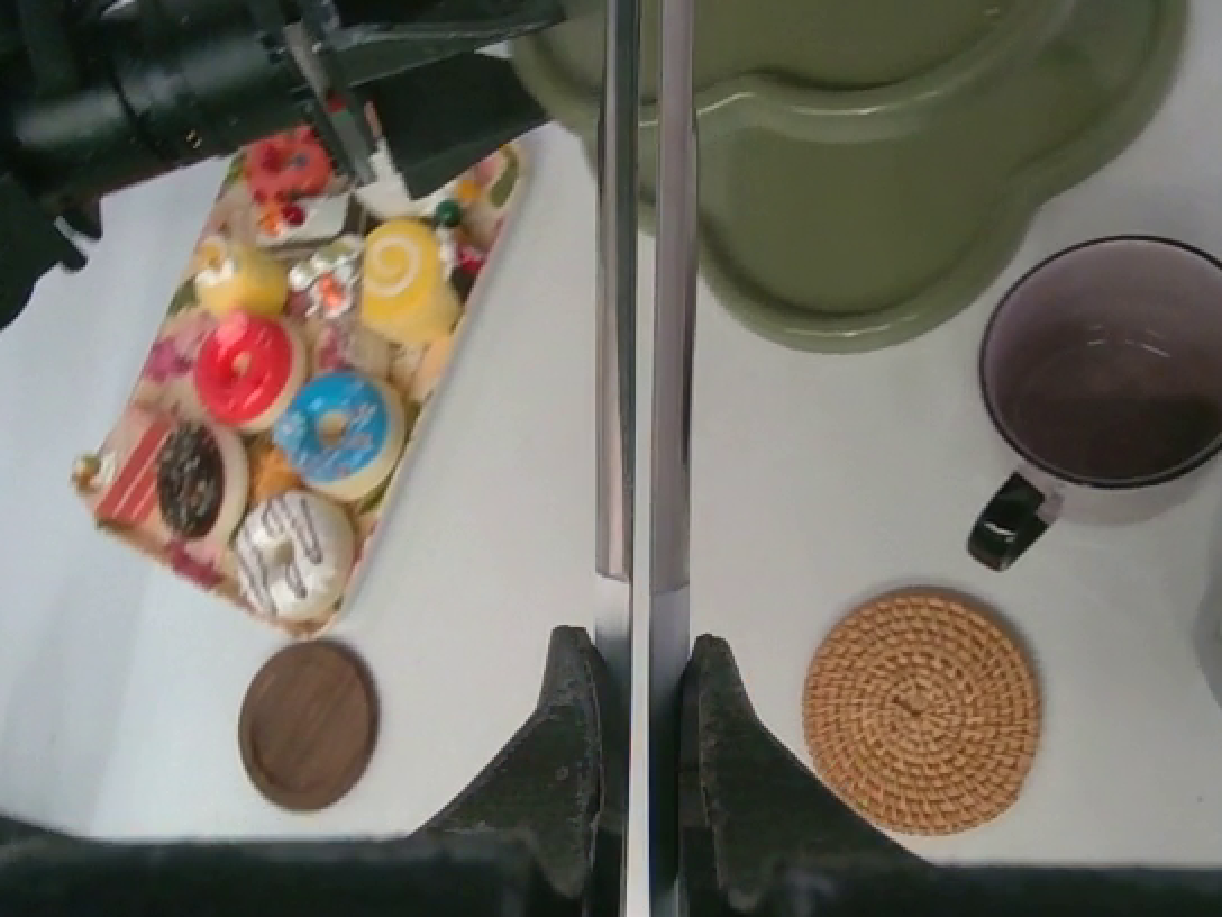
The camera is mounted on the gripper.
Would 'it's to the right of the red-iced donut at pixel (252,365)' be a correct hint for locating the mauve mug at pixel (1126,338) in this photo?
(A) no (B) yes
=> B
Pulling the red-iced donut to centre it in the picture: is the leading edge its right or left side?
(A) left (B) right
=> B
Assuming grippers parked at each side edge of the image and the closer one picks things up, will the left gripper pick up the woven coaster at pixel (922,684)?
(A) yes (B) no
=> B
